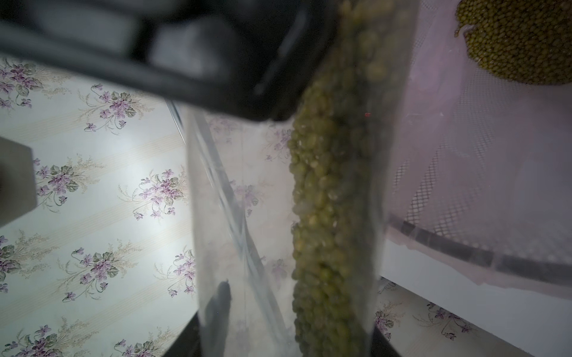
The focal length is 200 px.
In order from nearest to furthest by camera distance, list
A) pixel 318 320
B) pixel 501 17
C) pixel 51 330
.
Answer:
1. pixel 318 320
2. pixel 501 17
3. pixel 51 330

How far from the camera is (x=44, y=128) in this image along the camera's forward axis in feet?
1.557

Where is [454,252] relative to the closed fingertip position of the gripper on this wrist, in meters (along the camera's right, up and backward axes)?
(0.089, 0.013, -0.009)

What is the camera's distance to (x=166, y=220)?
0.537m

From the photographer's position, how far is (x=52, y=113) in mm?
480

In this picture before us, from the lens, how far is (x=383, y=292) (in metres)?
0.641

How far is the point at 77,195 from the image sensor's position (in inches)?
19.19

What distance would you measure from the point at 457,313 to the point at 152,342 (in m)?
0.732

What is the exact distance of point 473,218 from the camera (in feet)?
0.343

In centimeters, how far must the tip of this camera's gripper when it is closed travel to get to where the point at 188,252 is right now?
53.9

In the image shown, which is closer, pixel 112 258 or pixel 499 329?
pixel 499 329

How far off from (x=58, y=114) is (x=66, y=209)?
0.707 feet

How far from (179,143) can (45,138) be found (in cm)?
28.9

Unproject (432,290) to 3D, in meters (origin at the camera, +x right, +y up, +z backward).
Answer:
(0.364, -0.261, -0.486)

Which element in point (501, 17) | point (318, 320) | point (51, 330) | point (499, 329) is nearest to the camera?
point (318, 320)

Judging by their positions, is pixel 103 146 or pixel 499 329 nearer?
pixel 499 329

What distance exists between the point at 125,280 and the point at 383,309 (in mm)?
710

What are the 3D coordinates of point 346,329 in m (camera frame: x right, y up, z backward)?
(0.021, -0.047, -0.065)

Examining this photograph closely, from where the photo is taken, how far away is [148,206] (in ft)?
1.732

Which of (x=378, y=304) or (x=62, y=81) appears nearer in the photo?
(x=62, y=81)

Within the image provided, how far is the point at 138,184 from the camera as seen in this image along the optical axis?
1.720ft

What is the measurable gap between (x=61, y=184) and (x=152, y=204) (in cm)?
19.8

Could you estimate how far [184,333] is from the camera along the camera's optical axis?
0.201 feet

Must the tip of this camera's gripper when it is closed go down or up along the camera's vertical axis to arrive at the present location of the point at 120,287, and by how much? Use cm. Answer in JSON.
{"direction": "down", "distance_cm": 21.1}

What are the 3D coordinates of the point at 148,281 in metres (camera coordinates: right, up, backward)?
(-0.347, -0.255, -0.518)

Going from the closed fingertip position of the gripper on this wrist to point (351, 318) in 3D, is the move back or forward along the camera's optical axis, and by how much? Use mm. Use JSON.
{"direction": "back", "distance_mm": 36}

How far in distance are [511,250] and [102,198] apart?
68.9 centimetres
